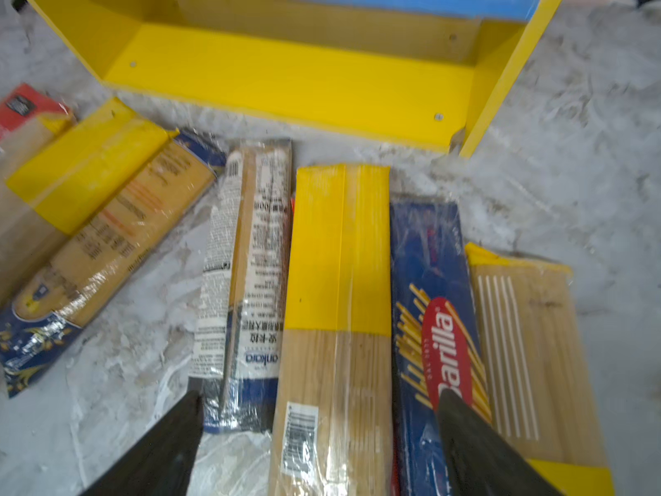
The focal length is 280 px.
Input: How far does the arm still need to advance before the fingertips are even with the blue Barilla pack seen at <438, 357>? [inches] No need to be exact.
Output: The blue Barilla pack seen at <438, 357> is 3 inches ahead.
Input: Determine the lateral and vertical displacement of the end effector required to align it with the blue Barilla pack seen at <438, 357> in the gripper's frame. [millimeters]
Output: The sideways and vertical offset from the gripper's axis to the blue Barilla pack seen at <438, 357> is 87 millimeters right and 70 millimeters down.
